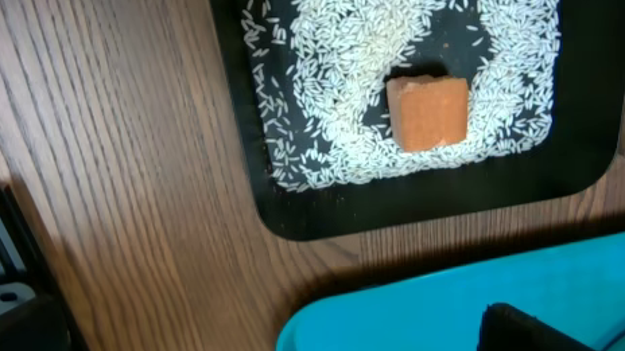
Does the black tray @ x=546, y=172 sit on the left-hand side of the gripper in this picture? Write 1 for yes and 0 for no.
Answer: 0
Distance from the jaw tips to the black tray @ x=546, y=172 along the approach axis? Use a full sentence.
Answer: Counting only the direction the gripper points, the black tray @ x=546, y=172 is ahead of the jaw tips by 16.4 cm.
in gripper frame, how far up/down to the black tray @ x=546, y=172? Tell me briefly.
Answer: Go 4.7 cm down.
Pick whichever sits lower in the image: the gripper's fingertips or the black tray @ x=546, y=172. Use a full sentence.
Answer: The gripper's fingertips are lower in the image.
